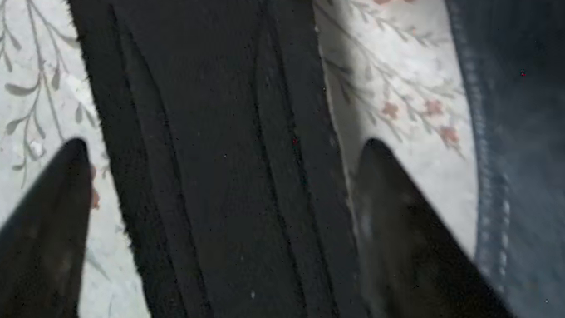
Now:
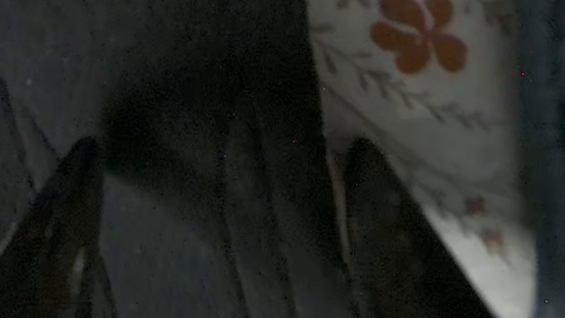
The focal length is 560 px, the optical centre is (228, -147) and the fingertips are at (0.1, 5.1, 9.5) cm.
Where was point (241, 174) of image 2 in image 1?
[268, 76]
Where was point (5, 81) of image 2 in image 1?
[114, 8]
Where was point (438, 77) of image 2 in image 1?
[400, 6]
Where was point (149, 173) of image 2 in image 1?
[205, 75]
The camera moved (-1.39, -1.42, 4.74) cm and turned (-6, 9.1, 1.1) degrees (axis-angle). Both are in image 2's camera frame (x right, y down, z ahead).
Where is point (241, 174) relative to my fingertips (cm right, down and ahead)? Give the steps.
Same point in image 1: (268, 76)
Lens distortion: small
Corrected for the turn = (268, 76) rotated by (6, -9.1, -1.1) degrees = (183, 11)
Parallax in y = 11 - 174 = -163 px
Pixels from centre = 11 - (-147) = 158 px
Depth = (focal length * move down - pixels from centre * move ahead) / parallax = (560 * (-1.42) - 158 * 4.74) / (-163) = (-795.2 - 748.92) / (-163) = -1544.12 / (-163) = 9.5 cm
Right of the camera ≈ 0.2 cm
Down from the camera ≈ 5.1 cm
Offset = (right, down, depth) - fingertips = (0.2, 5.1, 9.5) - (0.1, 5.1, 9.5) = (0.1, 0.0, 0.0) cm
Between the fingers? yes
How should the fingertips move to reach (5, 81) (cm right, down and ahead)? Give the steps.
Same point in image 1: (114, 8)
Lens distortion: small
Corrected for the turn = (114, 8) rotated by (6, -9.1, -1.1) degrees = (24, -45)
Parallax in y = -45 - 81 = -126 px
Pixels from centre = -45 - (-147) = 102 px
Depth = (focal length * move down - pixels from centre * move ahead) / parallax = (560 * (-1.42) - 102 * 4.74) / (-126) = (-795.2 - 483.48) / (-126) = -1278.68 / (-126) = 10.1 cm
Right of the camera ≈ -4.1 cm
Down from the camera ≈ 3.9 cm
Offset = (right, down, depth) - fingertips = (-4.1, 3.9, 10.1) - (0.1, 5.1, 9.5) = (-4.2, -1.2, 0.6) cm
Between the fingers? maybe
